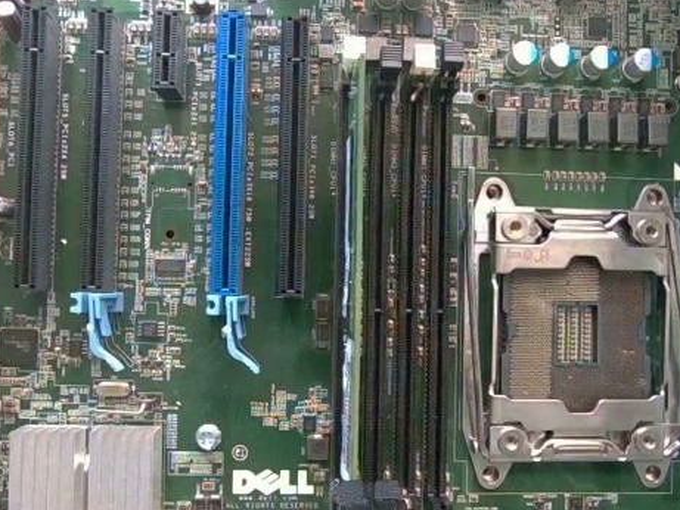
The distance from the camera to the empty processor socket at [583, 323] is 0.194 m.
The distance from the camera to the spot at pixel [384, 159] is 0.194 m.
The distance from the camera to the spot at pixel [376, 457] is 0.185 m.
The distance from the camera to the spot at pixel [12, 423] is 0.183 m.
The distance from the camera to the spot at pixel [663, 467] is 0.193 m.
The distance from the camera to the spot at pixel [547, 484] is 0.192 m.
